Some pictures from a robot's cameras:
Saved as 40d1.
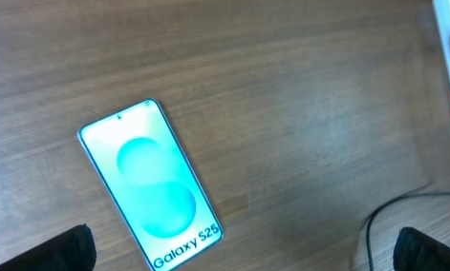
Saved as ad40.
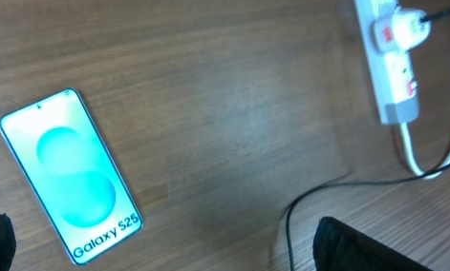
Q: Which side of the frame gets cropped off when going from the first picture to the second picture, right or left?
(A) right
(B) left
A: B
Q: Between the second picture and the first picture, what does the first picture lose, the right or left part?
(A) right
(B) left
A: A
